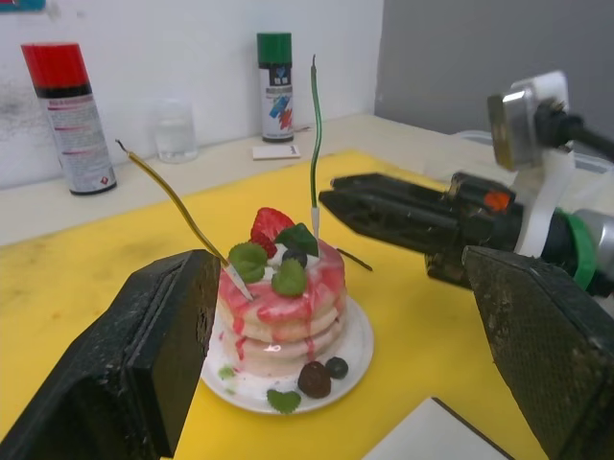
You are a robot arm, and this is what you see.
Input: Quick one: the point at x=132, y=374 or the point at x=295, y=300, which is farther out from the camera?
Output: the point at x=295, y=300
Input: is the camera less than 90 cm away from the point at x=38, y=26
Output: yes
Input: Tell me which of the point at x=93, y=193 and the point at x=198, y=310 is more distant from the lens.
Output: the point at x=93, y=193
Input: Please report the distance between the lens and the point at x=151, y=331.
Output: 6.1 cm
